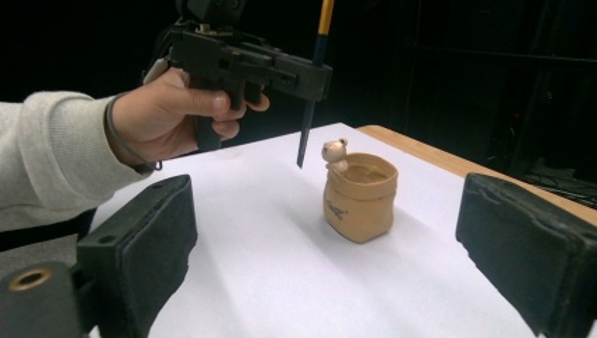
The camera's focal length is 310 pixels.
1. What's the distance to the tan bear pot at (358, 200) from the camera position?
314 millimetres
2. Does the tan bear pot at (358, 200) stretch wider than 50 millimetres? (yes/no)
yes
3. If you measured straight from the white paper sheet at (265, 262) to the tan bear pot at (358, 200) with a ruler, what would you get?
116 millimetres
